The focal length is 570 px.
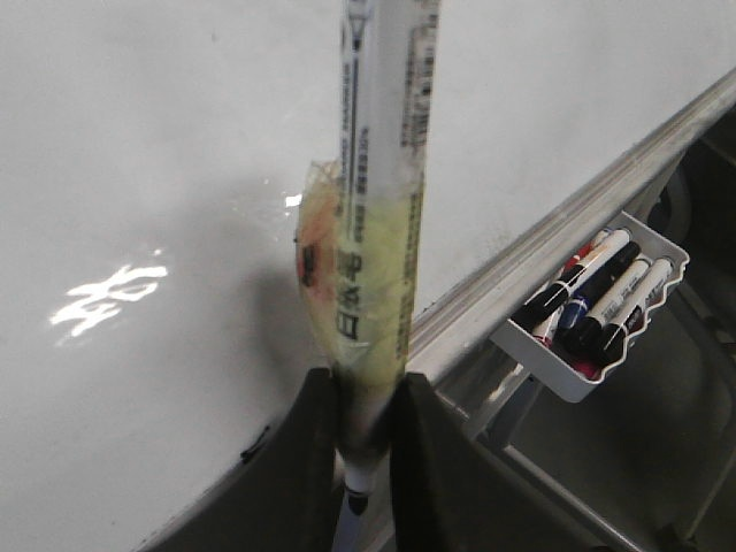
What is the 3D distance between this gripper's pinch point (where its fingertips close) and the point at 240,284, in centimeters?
4.4

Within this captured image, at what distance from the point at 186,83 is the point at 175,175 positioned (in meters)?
0.021

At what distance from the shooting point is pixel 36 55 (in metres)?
0.109

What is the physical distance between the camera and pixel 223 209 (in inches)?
5.25

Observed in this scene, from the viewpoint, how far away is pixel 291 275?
144 millimetres

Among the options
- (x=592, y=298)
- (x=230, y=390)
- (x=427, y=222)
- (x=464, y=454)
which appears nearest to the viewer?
(x=464, y=454)

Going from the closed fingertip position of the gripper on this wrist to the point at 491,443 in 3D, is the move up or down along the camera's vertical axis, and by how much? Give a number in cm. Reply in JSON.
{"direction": "down", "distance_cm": 32.1}

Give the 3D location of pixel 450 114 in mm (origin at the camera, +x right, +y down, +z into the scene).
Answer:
(27, -46, 190)

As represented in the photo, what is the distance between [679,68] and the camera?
0.321 m

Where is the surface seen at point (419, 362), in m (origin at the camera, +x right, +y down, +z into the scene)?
(0.015, 0.032, 0.167)

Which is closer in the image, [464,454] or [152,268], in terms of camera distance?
[464,454]

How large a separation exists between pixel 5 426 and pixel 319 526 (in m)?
0.064

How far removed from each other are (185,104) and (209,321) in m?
0.050

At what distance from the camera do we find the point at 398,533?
0.104 metres

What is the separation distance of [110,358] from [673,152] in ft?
0.952

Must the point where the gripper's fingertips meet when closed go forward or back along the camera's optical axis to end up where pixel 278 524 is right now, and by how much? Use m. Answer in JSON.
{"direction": "back", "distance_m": 0.051}

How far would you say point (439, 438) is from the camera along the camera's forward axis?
0.087 meters

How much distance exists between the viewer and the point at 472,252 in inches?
7.62

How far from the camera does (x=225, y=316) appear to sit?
132 mm

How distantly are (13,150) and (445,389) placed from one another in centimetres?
12.8

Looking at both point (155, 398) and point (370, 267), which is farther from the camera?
point (155, 398)

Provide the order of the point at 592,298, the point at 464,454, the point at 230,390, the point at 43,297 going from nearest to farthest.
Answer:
the point at 464,454, the point at 43,297, the point at 230,390, the point at 592,298

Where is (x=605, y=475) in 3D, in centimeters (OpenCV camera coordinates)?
(46.3, 43.5, 111.9)

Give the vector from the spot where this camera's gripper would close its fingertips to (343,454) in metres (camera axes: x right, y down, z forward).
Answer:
(-0.005, 0.010, 0.005)

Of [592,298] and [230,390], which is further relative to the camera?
[592,298]

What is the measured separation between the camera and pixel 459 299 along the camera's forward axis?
186mm

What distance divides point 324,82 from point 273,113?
0.020 metres
